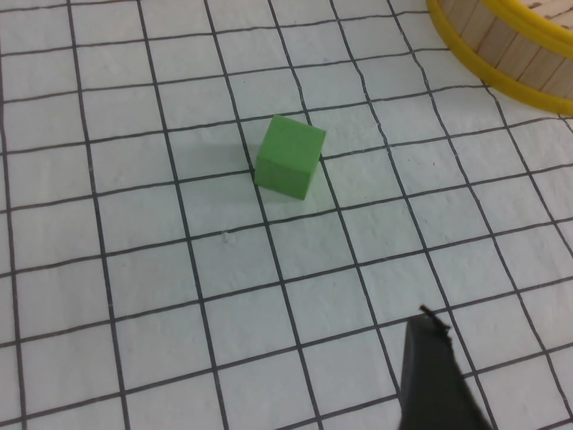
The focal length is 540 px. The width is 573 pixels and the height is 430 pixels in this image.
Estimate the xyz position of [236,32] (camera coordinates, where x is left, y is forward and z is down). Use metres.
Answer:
(0.037, 0.401, -0.134)

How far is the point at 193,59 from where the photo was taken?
38.6cm

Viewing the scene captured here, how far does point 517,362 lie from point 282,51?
10.37 inches

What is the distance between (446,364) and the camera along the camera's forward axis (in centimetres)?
9.0

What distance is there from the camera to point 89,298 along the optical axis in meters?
0.305

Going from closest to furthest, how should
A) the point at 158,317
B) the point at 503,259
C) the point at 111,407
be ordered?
the point at 111,407 → the point at 158,317 → the point at 503,259

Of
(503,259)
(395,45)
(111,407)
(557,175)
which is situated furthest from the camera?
(395,45)

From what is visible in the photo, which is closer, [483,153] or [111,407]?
[111,407]

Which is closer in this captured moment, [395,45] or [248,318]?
[248,318]

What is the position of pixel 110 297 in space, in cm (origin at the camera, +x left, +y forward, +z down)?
(9.8, 30.7, 4.6)

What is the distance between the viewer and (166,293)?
1.019ft

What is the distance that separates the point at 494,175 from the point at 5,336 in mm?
315

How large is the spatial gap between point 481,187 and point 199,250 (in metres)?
0.193

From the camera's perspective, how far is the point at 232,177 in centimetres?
34.8

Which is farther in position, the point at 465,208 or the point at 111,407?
the point at 465,208

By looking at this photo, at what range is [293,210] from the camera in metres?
0.341

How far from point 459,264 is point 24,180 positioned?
27.1 cm

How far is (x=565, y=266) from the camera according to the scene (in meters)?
0.342

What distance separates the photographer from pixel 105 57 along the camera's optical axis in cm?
37.9

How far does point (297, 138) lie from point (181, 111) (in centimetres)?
9.0

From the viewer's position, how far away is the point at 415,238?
1.117 feet

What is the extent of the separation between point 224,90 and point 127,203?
0.106 meters

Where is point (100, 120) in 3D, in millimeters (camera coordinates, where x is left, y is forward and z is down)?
(120, 356, -61)
